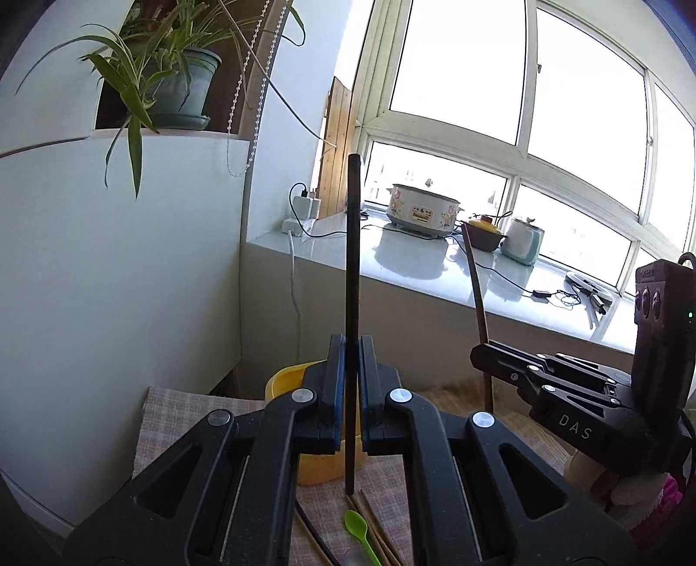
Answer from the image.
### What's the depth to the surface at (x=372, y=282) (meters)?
0.462 meters

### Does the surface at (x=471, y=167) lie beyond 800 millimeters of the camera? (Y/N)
Y

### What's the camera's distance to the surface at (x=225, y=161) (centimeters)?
38.4 centimeters

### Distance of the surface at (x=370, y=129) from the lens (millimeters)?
1025 millimeters

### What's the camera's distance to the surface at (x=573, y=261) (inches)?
38.7 inches

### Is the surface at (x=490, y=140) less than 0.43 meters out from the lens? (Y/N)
N

